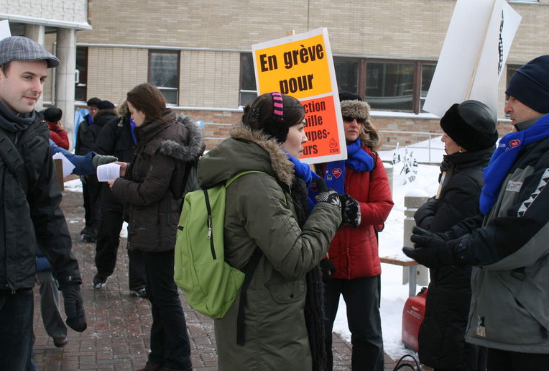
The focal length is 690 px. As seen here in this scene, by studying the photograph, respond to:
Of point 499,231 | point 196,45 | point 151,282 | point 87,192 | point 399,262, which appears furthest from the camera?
point 196,45

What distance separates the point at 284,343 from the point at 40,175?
139 centimetres

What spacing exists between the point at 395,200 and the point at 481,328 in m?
10.8

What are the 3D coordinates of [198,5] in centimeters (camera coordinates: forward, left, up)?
(2118, 235, 557)

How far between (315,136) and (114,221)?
10.9ft

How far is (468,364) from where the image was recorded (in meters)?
3.62

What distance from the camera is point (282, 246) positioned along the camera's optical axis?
9.58 feet

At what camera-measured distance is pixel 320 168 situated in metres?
4.60

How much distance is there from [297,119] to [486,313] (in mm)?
1236

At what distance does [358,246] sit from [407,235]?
303 centimetres

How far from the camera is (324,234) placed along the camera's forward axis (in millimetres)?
3084

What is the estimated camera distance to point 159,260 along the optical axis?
16.1 ft

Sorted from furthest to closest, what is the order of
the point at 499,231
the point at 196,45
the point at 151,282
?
the point at 196,45
the point at 151,282
the point at 499,231

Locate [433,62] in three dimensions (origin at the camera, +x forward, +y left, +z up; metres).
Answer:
(22.05, -5.15, 3.96)

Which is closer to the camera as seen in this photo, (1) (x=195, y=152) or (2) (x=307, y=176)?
(2) (x=307, y=176)

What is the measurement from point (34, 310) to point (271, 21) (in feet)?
53.5

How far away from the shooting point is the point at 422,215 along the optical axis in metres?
3.82

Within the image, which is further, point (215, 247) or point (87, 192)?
point (87, 192)

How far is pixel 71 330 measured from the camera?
6.04 meters

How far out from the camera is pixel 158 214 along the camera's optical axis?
4991 mm

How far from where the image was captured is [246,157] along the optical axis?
3.04m

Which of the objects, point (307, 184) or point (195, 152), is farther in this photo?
point (195, 152)

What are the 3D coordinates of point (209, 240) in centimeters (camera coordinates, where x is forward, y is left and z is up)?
(307, 29, -24)
